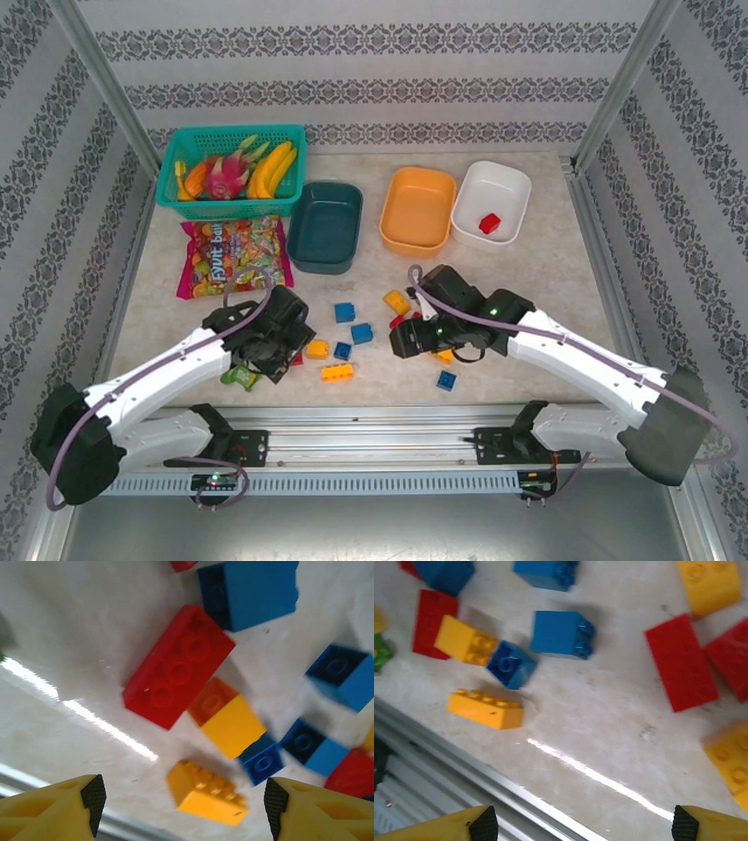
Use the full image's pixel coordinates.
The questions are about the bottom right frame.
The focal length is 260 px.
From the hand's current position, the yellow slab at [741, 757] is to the right.
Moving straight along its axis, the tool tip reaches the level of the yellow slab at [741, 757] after 2.3 inches.
